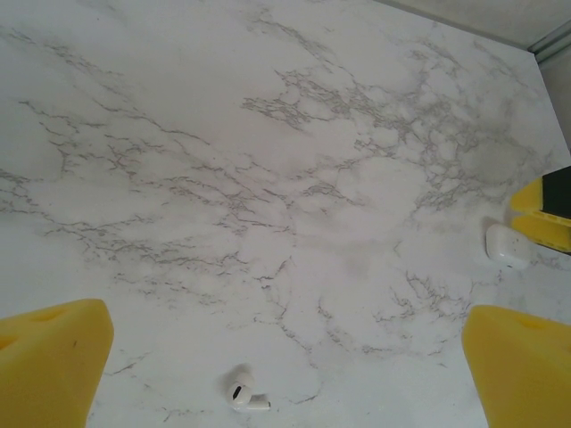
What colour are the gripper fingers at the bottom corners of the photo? Yellow
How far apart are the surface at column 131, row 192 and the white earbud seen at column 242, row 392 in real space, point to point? 6in
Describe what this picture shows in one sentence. A white earbud lies on a white marble-patterned surface with grey veins, with yellow gripper parts at the edges and a small white object partly hidden at the right.
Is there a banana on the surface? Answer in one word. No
